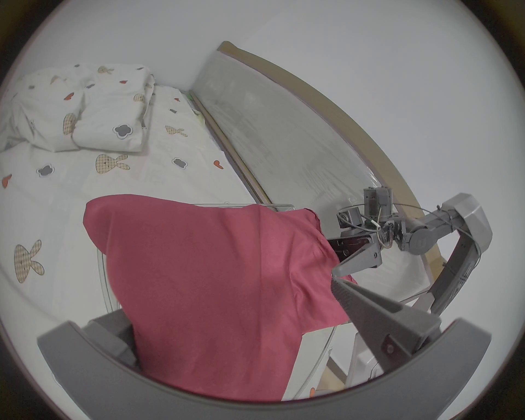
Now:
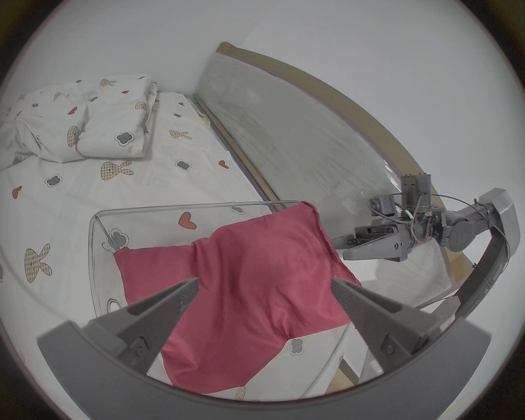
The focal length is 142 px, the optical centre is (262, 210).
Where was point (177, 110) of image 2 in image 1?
[173, 106]
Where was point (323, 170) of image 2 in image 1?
[314, 176]
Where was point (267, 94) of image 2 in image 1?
[266, 99]
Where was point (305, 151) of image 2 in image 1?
[298, 157]
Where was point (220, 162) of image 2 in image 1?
[215, 162]
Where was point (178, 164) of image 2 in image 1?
[174, 161]
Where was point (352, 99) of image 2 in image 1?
[345, 111]
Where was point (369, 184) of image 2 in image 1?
[355, 192]
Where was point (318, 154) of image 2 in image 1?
[311, 161]
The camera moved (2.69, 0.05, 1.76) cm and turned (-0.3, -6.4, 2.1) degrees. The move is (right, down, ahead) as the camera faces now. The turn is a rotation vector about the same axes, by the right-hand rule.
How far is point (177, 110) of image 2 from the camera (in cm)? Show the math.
In image 1: (173, 106)
Lens distortion: too large to triangulate
Depth by eye ≈ 52.3 cm
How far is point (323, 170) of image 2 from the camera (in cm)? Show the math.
In image 1: (314, 176)
Lens distortion: small
Without the rotation = (314, 176) rotated by (0.3, 6.4, -2.1) degrees = (332, 171)
Disparity in x = 332 - 323 = 9 px, too small to triangulate
Depth by eye ≈ 34.7 cm
